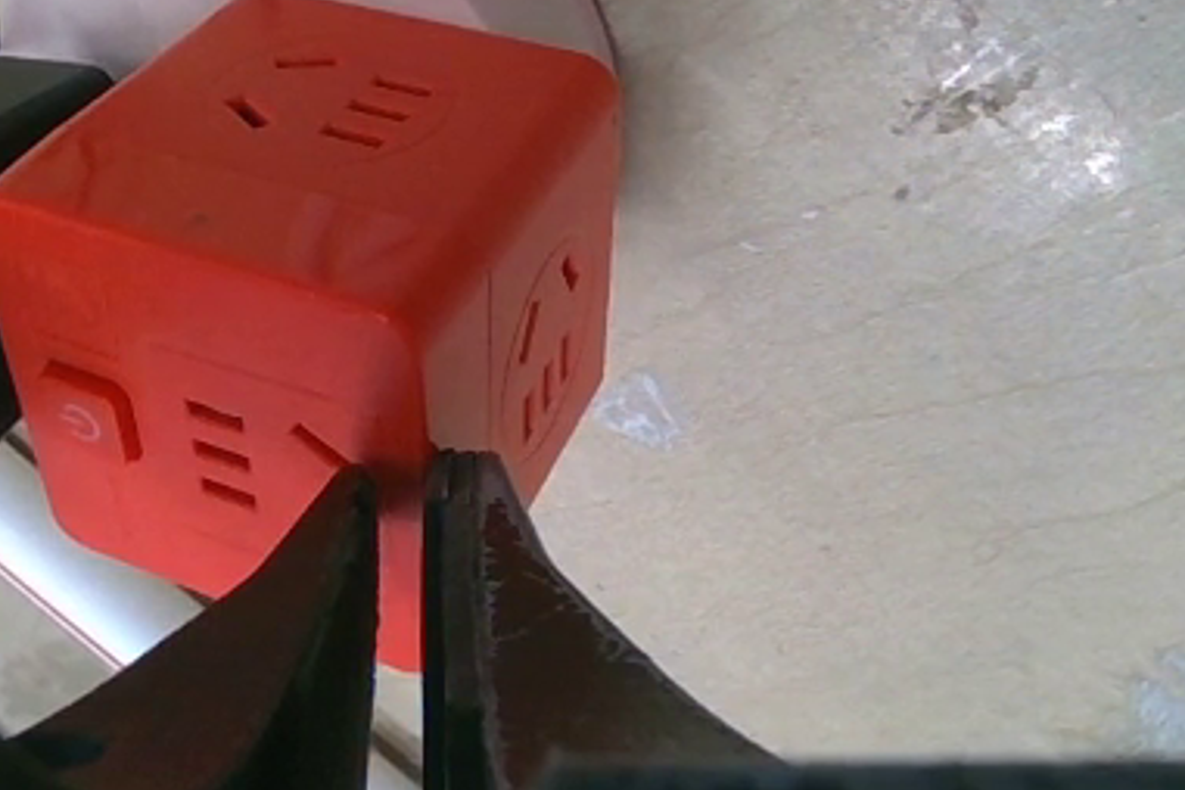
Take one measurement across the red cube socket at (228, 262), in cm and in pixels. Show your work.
True size ~ 8.0 cm
Endpoints: (5, 177), (587, 398)
Apparent size = sqrt((587 - 5)**2 + (398 - 177)**2) = 623 px
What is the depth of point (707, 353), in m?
0.234
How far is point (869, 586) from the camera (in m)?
0.249
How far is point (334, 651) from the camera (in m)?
0.093
